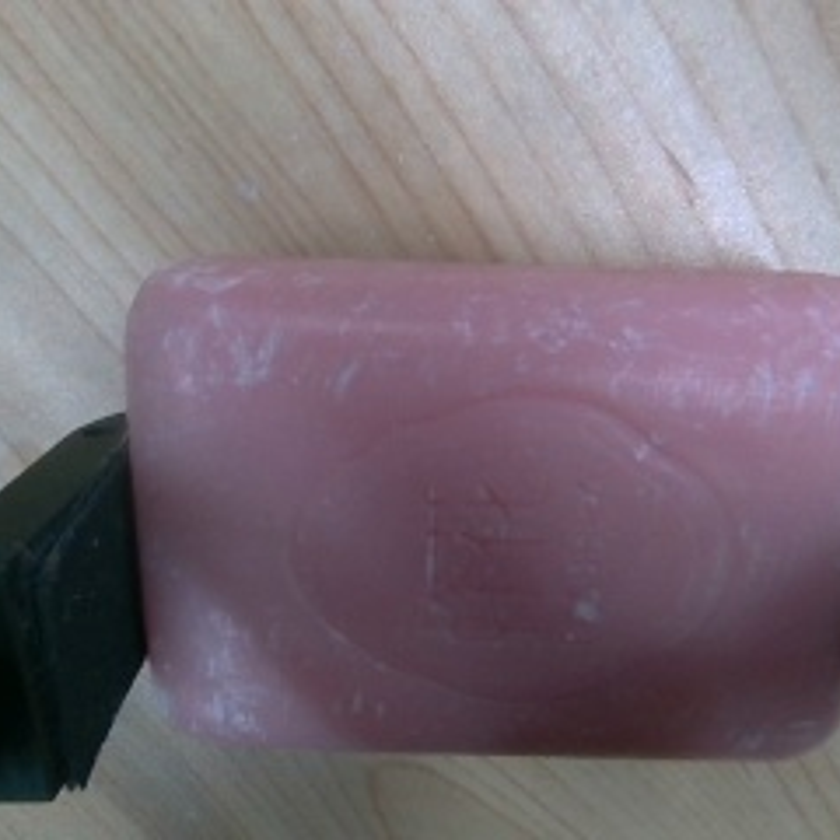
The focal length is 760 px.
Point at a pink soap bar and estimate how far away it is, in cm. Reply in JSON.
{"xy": [516, 481], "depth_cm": 6.8}
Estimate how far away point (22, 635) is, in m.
0.061
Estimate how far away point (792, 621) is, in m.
0.073
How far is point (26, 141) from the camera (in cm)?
9.4
